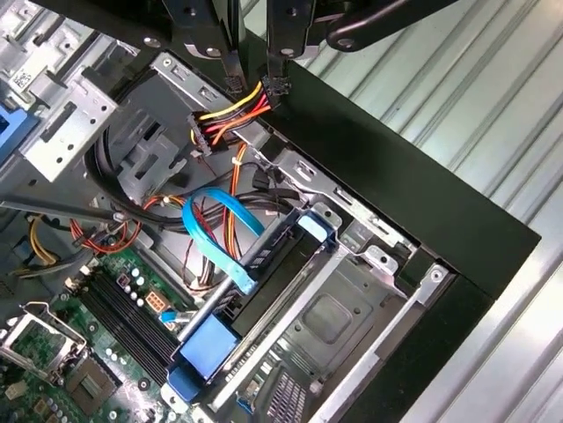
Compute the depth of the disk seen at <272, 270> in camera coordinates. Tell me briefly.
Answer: Depth: 18.6 cm.
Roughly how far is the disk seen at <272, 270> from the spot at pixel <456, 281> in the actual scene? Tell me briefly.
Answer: About 8.9 cm.
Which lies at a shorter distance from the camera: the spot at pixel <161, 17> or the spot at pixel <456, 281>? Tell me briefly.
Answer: The spot at pixel <161, 17> is the nearer one.
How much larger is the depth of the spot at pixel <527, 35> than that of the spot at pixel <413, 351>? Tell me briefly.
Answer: It's 18.7 cm deeper.
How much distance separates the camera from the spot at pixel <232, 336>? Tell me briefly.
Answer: 17.9 cm from the camera.
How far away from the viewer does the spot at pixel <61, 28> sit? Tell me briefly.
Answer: Depth: 22.1 cm.
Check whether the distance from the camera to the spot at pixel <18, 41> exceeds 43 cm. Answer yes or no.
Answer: No
